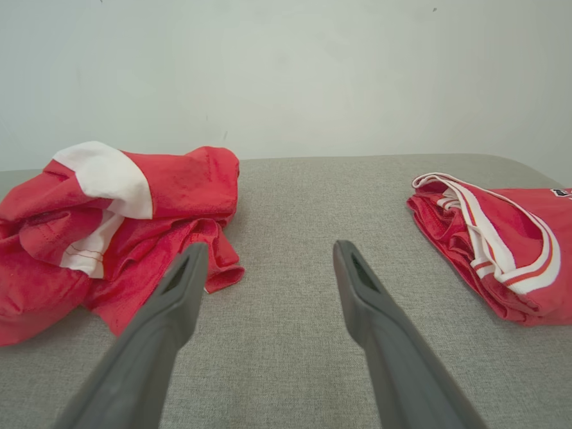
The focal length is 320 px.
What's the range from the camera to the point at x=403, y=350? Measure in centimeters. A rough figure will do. Roughly 7 cm.
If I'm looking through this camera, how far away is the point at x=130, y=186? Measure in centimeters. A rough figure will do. Roughly 19 cm.
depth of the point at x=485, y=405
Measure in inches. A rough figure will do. Roughly 6 in.
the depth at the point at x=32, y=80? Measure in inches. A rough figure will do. Roughly 24 in.
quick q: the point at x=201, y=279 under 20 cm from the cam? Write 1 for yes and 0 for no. 1
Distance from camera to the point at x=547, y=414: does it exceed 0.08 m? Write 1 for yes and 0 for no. 1
